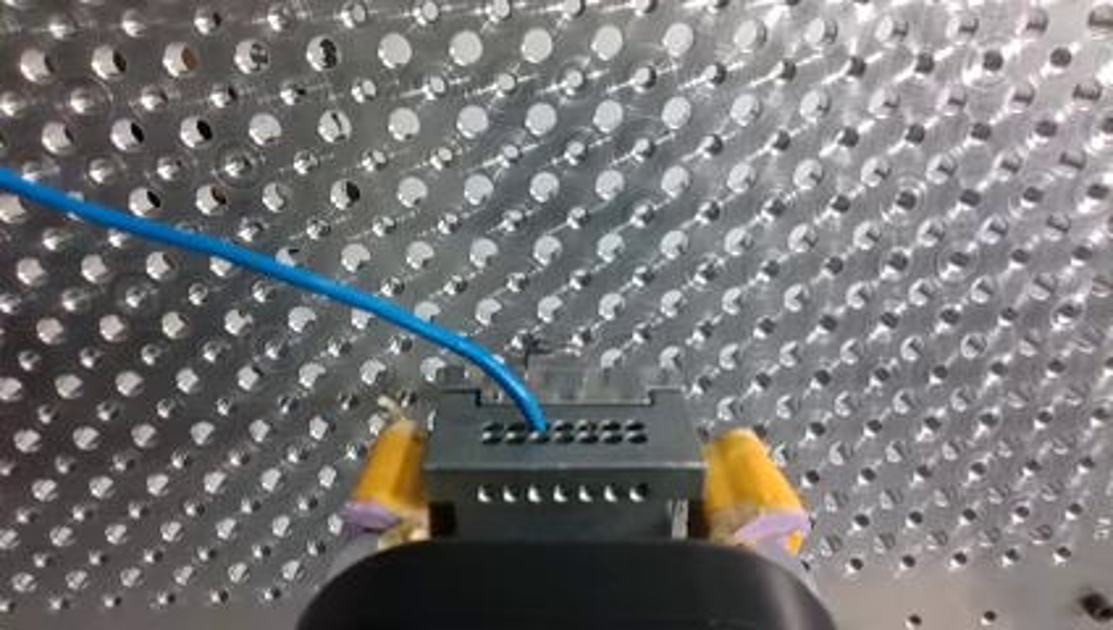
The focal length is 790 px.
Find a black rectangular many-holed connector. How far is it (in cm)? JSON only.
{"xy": [589, 479], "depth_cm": 11.1}
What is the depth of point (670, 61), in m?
0.23
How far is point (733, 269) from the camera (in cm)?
25.2
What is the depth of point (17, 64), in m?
0.22
